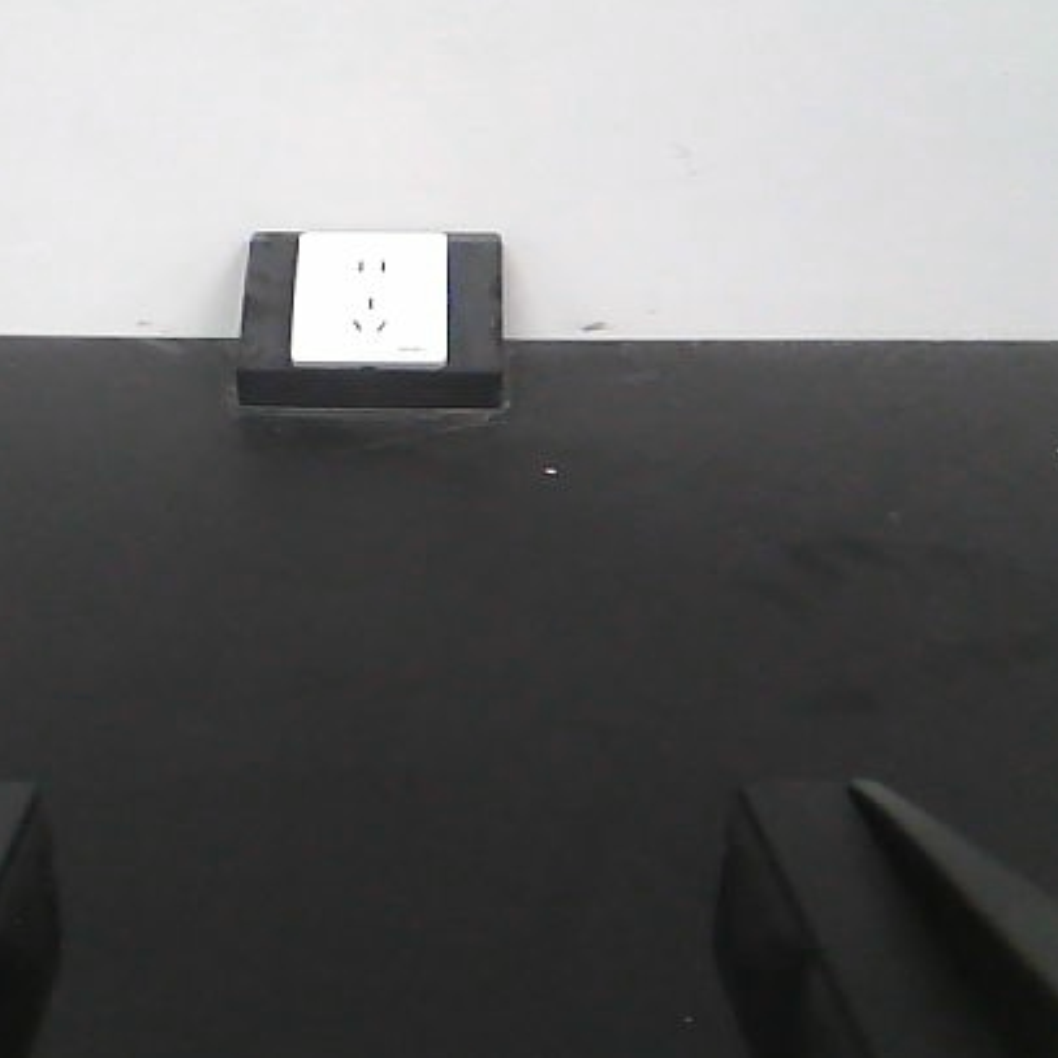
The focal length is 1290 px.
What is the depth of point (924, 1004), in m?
0.086
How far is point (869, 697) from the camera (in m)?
0.517
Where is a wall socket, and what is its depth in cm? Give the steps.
Pixel: (370, 289)
Endpoints: (295, 300), (448, 300)
Size in the image = 448 - 295 = 153 px
Physical size ≈ 8.6 cm
Depth = focal length * physical size / size in the image = 1290 * 8.6 / 153 = 72.5 cm
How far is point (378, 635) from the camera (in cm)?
55.5
